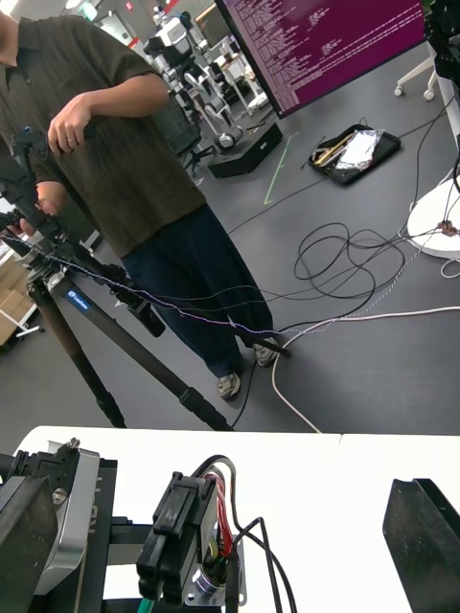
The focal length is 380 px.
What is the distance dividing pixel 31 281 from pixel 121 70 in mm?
629

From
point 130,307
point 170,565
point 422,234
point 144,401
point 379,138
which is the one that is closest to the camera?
point 170,565

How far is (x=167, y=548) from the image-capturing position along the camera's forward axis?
0.078m

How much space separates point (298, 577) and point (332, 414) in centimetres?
104.1

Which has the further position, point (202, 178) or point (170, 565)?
point (202, 178)

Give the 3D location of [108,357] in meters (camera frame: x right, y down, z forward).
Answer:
(-0.873, 0.379, 2.839)

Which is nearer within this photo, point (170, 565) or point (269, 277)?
point (170, 565)

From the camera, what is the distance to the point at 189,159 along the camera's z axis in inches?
174.54

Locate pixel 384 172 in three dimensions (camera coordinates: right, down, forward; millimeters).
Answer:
(980, -826, 2292)

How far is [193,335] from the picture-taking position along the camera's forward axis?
165.1cm

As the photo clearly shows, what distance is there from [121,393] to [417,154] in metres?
2.317

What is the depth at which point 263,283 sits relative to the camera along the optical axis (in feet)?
7.425

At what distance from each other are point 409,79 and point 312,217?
60.51 inches

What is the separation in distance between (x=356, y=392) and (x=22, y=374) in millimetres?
3373

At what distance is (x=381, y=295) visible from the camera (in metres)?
1.636

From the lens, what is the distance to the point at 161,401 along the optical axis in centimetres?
208.8

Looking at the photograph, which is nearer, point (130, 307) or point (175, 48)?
point (130, 307)

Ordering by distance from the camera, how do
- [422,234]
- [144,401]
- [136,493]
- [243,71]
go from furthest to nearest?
[243,71]
[144,401]
[422,234]
[136,493]

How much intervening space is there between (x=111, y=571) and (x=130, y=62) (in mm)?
1165

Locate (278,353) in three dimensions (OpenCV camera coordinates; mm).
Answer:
(249, 215, 1751)

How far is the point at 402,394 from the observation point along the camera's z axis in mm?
1278

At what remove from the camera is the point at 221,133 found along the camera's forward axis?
3.898 meters

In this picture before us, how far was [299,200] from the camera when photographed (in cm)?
270.2
